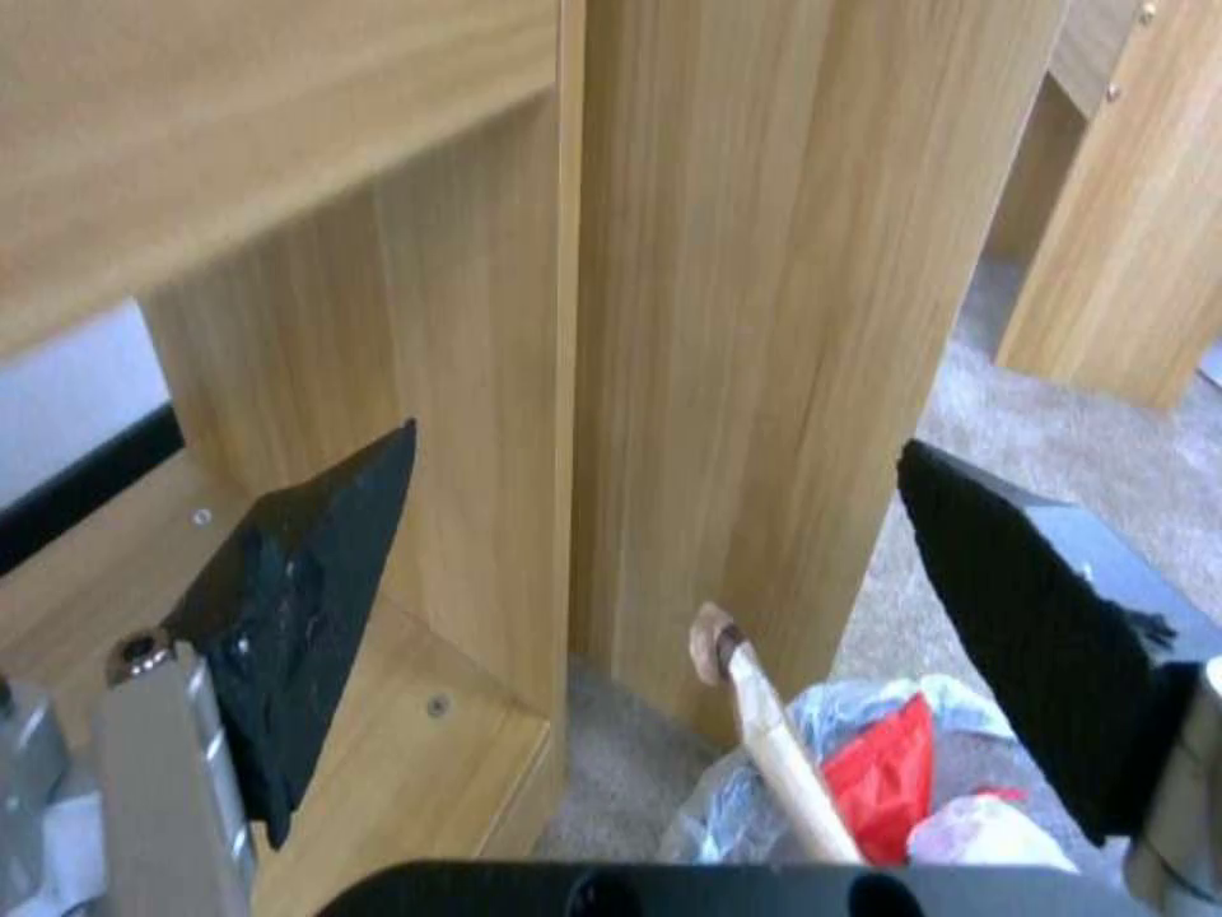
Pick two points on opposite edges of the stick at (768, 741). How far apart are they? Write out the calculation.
Physical size ≈ 1.7 cm
Edge pixels: (747, 753), (792, 729)
Size in pixels = √((792 − 747)² + (753 − 729)²) = 51 px
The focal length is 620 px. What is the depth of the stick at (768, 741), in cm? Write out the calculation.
Depth = focal length × physical size ÷ size in pixels = 620 × 1.7 ÷ 51 = 20.7 cm
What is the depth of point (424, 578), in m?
0.431
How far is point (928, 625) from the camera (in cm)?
63.8
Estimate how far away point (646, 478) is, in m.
0.419
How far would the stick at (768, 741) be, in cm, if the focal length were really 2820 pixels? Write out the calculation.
Depth = focal length × physical size ÷ size in pixels = 2820 × 1.7 ÷ 51 = 94.0 cm
